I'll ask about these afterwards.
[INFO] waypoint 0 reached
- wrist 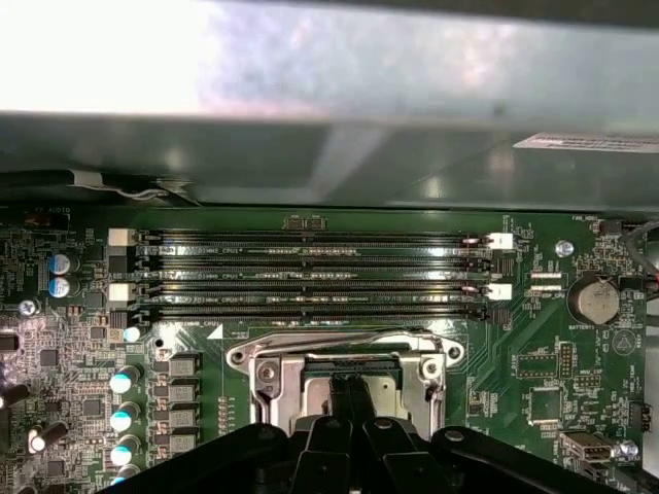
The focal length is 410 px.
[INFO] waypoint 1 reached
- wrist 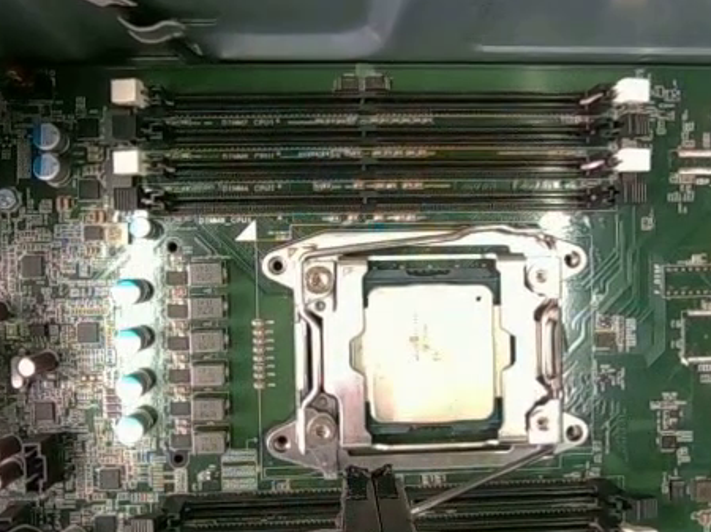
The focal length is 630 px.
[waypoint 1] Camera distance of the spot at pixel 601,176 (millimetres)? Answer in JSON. {"estimate_mm": 200}
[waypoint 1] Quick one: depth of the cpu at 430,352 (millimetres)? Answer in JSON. {"estimate_mm": 195}
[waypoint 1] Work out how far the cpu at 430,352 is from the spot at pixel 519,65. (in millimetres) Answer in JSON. {"estimate_mm": 97}
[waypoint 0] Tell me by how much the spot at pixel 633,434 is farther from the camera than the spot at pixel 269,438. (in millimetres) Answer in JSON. {"estimate_mm": 90}
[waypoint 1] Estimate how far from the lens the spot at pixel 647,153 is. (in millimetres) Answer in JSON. {"estimate_mm": 189}
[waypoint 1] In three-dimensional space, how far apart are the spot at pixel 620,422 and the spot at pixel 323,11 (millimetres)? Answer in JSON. {"estimate_mm": 160}
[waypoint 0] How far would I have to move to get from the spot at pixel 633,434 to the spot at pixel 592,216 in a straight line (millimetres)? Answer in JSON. {"estimate_mm": 108}
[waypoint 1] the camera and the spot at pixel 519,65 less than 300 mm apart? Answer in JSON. {"estimate": true}
